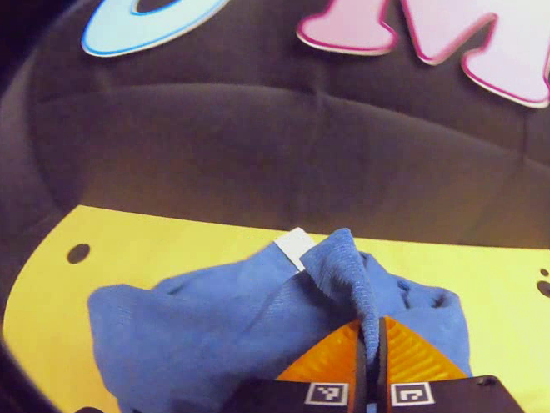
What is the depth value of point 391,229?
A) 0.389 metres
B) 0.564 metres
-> A
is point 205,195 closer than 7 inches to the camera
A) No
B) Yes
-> A
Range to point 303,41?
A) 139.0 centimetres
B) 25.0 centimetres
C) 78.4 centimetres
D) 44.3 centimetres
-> B
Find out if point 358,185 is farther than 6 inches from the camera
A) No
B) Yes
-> B
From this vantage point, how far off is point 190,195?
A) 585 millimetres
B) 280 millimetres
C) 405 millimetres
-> C
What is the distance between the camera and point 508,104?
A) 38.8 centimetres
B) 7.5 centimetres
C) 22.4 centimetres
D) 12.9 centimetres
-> C
